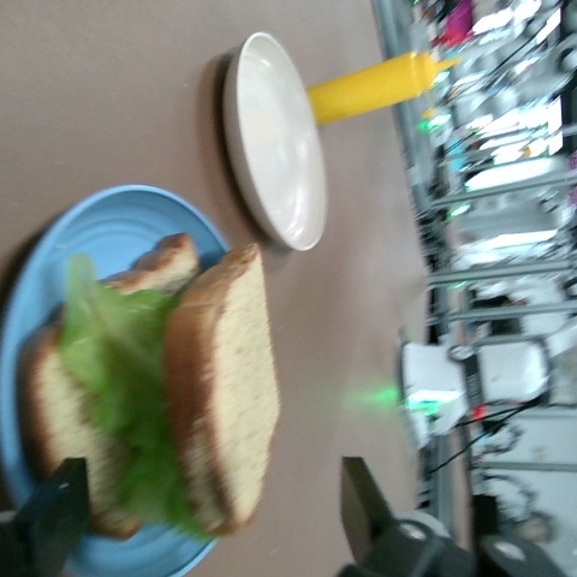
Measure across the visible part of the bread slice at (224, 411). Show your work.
Real span ≈ 12.1 cm
Edges: (206, 270), (239, 528)
Apparent span = √((239 - 206)² + (528 - 270)²) = 260 px
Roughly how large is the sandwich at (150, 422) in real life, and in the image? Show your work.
Real span ≈ 14.2 cm
Edges: (150, 251), (150, 522)
Apparent span = 522 - 251 = 271 px
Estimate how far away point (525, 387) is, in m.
0.88
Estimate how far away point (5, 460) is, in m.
0.17
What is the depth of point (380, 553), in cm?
9.9
